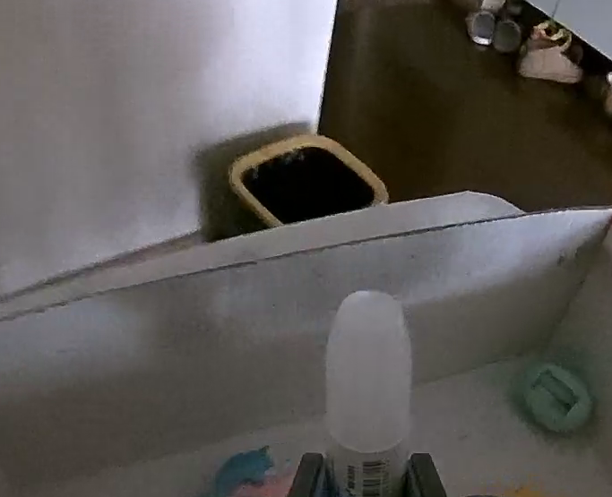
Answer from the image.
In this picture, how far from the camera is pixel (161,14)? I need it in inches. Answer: About 38.1 inches.
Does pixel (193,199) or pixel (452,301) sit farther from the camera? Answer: Pixel (193,199) is the farther one.
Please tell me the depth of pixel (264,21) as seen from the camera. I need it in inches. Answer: That's 42.4 inches.
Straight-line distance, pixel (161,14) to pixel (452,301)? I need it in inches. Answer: Roughly 32.9 inches in a straight line.
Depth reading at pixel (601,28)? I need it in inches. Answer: Maybe 76.3 inches.
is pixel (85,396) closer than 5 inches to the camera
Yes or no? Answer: No
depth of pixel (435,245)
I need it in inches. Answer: 9.9 inches or so.
